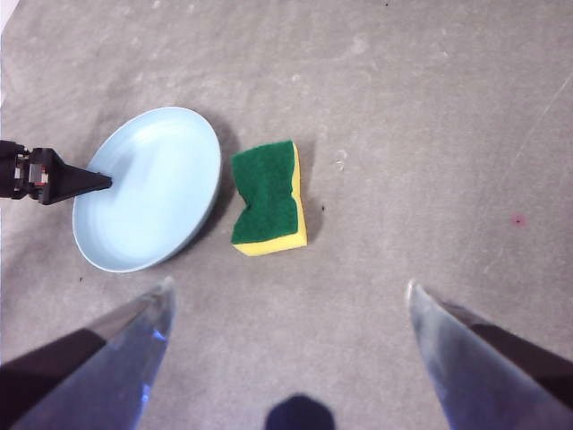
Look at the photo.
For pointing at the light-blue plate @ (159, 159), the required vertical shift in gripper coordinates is down.
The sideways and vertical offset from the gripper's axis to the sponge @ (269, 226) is 2.0 cm left and 6.5 cm down.
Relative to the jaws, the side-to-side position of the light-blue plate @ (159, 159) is 15.8 cm left.
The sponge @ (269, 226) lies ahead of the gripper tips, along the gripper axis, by 21.0 cm.
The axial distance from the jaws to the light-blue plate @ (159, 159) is 35.8 cm.
